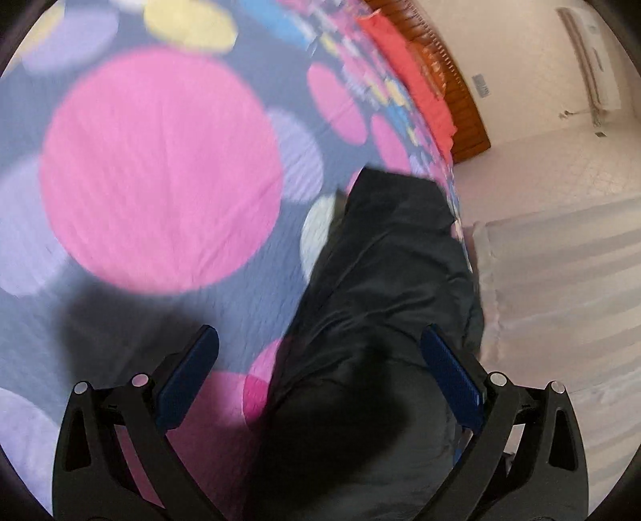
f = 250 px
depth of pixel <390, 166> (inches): 15.4
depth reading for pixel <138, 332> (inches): 3.5
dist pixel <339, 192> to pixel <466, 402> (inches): 8.7
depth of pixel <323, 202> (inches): 8.7
